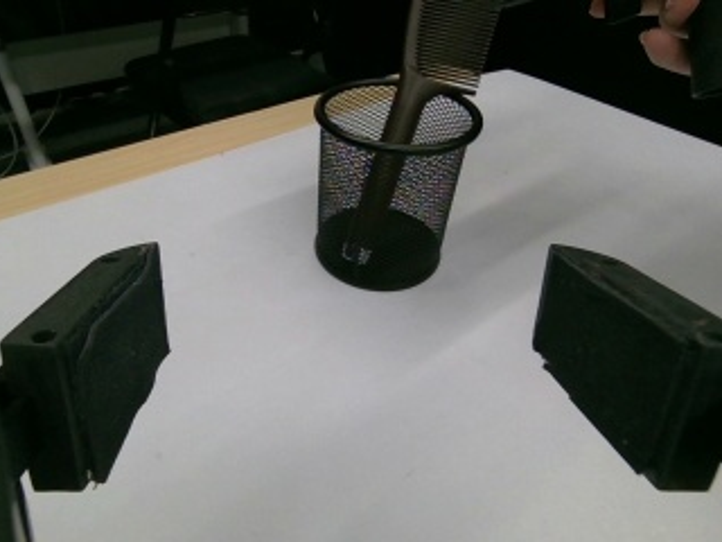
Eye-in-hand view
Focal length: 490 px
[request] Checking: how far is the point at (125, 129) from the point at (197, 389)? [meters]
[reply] ~1.71m
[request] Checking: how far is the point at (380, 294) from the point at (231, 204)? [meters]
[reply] ~0.14m
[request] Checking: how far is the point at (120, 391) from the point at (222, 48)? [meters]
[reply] ~1.29m
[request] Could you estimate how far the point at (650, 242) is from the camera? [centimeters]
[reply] ~36cm
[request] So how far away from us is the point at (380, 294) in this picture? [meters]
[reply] ~0.30m
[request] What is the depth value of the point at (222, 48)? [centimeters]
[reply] ~119cm
